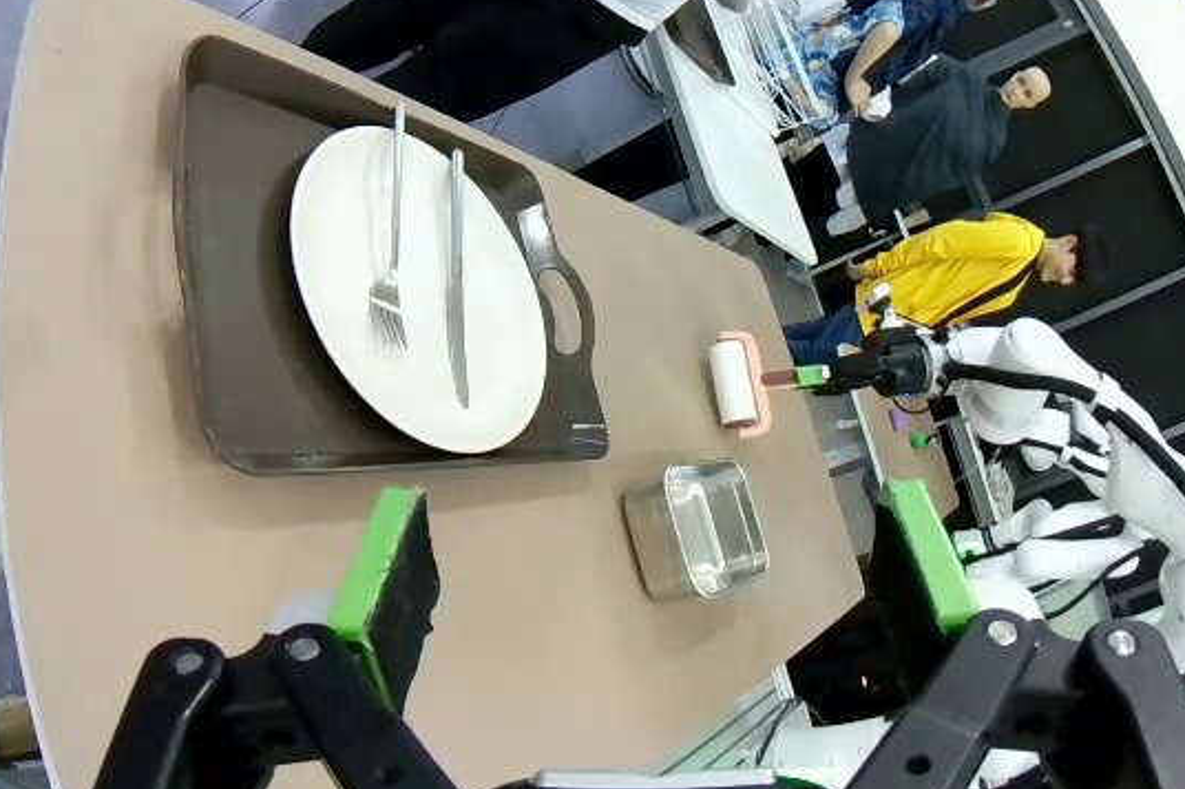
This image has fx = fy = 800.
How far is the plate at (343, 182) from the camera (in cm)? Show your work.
Physical size ≈ 24.9 cm
Edges: (340, 134), (496, 446)
Apparent size = √((496 − 340)² + (446 − 134)²) = 349 px
Depth = focal length × physical size / apparent size = 800 × 24.9 / 349 = 57.1 cm
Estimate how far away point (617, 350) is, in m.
0.815
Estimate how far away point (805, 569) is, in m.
1.011
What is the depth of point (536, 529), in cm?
59.1
